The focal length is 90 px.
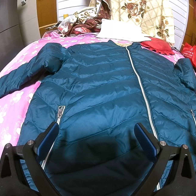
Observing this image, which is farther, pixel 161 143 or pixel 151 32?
pixel 151 32

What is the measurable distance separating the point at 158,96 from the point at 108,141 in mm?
164

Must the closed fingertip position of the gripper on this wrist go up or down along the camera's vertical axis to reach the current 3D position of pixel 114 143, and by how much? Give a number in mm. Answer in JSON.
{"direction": "down", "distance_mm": 35}

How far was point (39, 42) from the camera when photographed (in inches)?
20.25

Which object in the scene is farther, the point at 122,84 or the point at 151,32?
the point at 151,32

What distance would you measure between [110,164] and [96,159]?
0.022 metres

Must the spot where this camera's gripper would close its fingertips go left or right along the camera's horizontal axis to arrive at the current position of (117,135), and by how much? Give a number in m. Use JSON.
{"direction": "right", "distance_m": 0.033}

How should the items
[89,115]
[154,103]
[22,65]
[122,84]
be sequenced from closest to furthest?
1. [89,115]
2. [154,103]
3. [122,84]
4. [22,65]

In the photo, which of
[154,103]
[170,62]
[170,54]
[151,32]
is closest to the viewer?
[154,103]

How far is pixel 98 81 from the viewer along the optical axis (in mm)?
218

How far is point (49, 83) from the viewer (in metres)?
0.209

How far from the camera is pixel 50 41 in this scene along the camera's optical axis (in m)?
0.547

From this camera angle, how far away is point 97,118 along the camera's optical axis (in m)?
0.155

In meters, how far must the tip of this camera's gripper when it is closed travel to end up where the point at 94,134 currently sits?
0.025

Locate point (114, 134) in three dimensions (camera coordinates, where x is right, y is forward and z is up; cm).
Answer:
(2.6, 14.1, -5.9)

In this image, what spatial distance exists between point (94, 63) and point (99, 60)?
29mm

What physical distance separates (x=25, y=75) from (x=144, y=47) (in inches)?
27.53

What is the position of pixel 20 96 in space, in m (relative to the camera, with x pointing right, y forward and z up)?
(-0.238, 0.212, 0.007)

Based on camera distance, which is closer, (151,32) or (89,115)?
(89,115)

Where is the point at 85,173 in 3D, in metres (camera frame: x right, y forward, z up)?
(-0.017, 0.101, -0.108)

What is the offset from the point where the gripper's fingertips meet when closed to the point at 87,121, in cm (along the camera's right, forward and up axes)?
(-1.5, 2.2, -0.4)

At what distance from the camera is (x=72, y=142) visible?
0.434 feet

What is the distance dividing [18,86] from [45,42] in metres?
0.519

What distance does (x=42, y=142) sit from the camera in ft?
0.219

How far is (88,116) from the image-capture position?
6.18 inches

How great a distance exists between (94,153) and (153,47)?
73.8 cm

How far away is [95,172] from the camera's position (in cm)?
10.2
